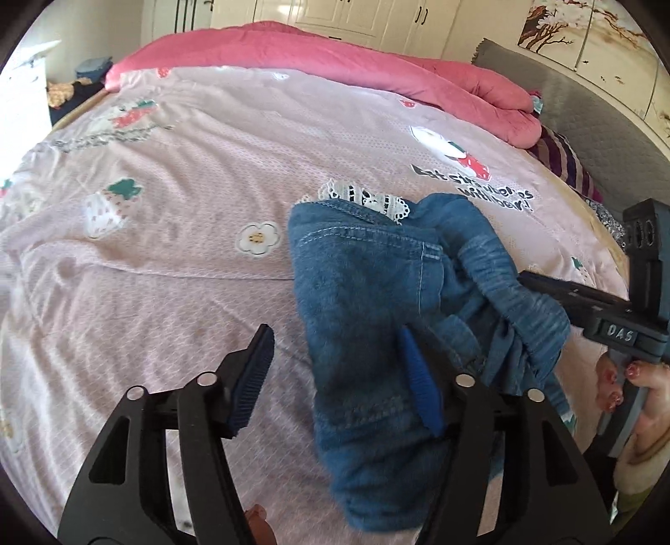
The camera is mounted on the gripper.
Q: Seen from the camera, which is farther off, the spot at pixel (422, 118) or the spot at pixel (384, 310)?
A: The spot at pixel (422, 118).
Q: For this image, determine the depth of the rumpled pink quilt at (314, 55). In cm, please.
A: 46.9 cm.
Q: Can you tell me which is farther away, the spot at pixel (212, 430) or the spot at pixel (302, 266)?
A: The spot at pixel (302, 266).
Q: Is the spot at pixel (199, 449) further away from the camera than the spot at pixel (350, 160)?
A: No.
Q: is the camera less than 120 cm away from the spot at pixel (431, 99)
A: Yes.
